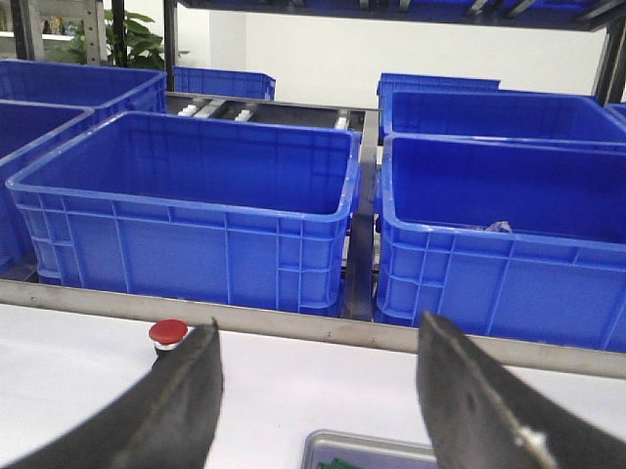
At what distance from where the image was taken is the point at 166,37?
2.230 m

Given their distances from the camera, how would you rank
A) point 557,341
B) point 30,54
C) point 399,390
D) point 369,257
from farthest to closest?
point 30,54
point 369,257
point 557,341
point 399,390

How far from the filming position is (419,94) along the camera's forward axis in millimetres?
1067

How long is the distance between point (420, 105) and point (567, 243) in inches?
24.42

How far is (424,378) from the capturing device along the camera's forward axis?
10.9 centimetres

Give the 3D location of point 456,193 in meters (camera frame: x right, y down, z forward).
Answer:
(0.255, -0.051, 0.839)

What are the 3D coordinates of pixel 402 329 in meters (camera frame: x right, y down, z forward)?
(0.116, 0.134, 0.606)

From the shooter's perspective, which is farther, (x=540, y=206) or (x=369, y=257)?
(x=540, y=206)

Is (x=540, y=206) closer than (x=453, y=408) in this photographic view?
No

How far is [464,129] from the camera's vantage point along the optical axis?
3.542 feet

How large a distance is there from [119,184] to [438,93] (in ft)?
2.258

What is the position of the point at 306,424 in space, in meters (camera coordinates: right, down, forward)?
(-0.003, 0.205, 0.493)

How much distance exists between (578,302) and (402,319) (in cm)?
20.2

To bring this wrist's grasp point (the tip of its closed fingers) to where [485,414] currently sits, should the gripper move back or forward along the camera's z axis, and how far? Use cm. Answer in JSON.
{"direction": "back", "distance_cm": 4.0}

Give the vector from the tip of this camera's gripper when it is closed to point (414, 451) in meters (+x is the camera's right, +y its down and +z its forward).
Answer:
(0.097, 0.186, 0.346)

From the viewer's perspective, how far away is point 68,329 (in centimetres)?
62.3

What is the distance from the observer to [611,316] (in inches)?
22.29

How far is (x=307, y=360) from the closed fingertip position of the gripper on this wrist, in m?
0.490

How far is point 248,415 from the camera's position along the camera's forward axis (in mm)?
500

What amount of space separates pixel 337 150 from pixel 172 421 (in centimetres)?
76.8

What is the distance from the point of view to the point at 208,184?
0.889 meters

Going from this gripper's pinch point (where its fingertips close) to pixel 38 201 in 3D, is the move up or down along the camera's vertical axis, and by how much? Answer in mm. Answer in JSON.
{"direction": "up", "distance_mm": 58}

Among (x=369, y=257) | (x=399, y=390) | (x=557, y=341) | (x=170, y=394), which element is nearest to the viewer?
(x=170, y=394)

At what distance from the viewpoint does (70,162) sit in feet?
2.333

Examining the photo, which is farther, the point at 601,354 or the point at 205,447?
the point at 601,354

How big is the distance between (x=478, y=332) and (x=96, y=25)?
1593 millimetres

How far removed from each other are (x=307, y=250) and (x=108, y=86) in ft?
2.717
